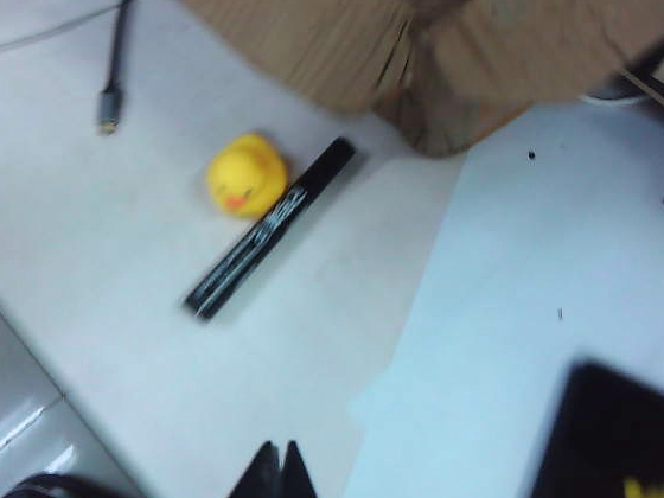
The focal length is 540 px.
**How far off is the surface at 179,231 from whoever took this picture? In cm, please.**
31.8 cm

**What's the camera's distance to the surface at 414,115? In cm, please.**
29.2 cm

**From the viewpoint of this shot, is the surface at 579,397 under 39 cm away? Reply YES or NO.**
YES

**Length of the straight line joining the surface at 470,343 and the surface at 57,390? In cm, please.**
21.9 cm

**How far is the surface at 338,232 from the surface at 579,397? In cm, please.**
15.5 cm

**What's the range from the camera to the surface at 57,390? In cm, please.**
28.2 cm

